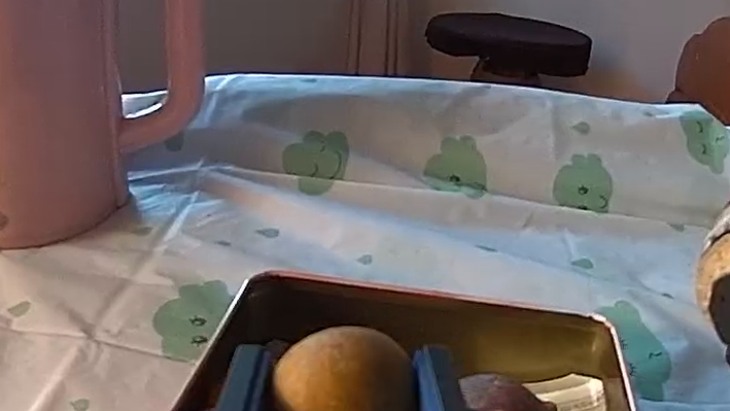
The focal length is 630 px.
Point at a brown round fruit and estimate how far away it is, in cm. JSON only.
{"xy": [345, 396], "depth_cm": 10.3}
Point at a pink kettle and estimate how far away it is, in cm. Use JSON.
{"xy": [30, 136], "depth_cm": 33.0}
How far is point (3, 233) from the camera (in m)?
0.34
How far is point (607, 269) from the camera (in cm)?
35.2
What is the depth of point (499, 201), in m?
0.40
